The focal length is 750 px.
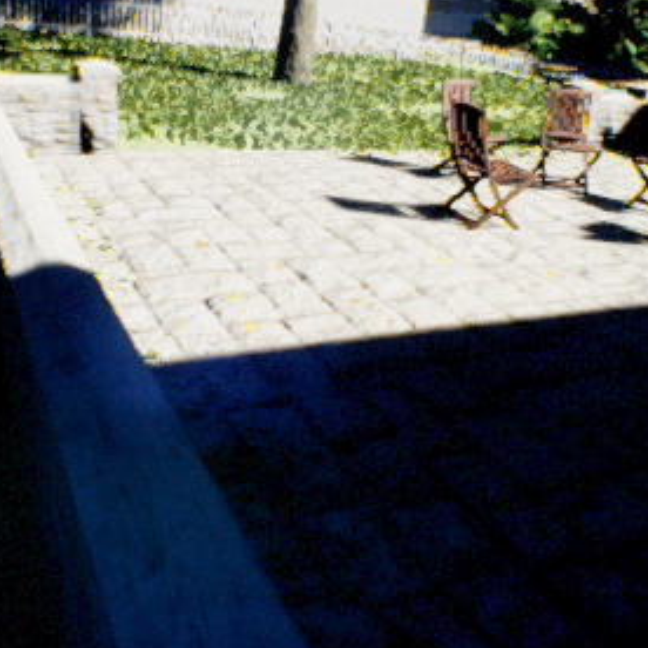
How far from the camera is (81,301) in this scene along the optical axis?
8.94 feet

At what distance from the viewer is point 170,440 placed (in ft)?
6.91

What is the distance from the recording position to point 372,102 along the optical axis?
559 inches

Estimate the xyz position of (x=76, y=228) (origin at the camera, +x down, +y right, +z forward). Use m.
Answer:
(-0.78, -2.01, 5.86)

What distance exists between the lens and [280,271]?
5.59 meters

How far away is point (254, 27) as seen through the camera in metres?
23.0

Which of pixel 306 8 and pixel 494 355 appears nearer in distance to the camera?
pixel 494 355

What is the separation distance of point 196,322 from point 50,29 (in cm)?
2191

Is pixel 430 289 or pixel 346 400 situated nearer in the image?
pixel 346 400

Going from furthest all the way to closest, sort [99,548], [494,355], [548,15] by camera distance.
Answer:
[548,15] → [494,355] → [99,548]

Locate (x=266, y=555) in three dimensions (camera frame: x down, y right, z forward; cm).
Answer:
(84, -23, 293)

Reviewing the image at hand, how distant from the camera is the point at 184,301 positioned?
4878mm

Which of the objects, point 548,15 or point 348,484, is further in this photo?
point 548,15

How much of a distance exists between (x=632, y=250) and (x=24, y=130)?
6223mm

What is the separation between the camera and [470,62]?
26.4 meters

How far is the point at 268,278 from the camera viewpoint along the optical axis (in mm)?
5433

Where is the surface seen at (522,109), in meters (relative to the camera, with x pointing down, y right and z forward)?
(-4.62, 4.17, 15.99)

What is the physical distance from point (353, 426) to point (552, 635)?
1.30m

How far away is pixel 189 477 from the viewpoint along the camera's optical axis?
1.97m

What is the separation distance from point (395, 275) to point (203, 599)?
4390mm

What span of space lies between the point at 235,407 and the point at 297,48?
13.0 m

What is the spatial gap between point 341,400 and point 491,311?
1.81m

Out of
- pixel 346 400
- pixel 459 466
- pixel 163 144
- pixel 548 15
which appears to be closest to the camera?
pixel 459 466
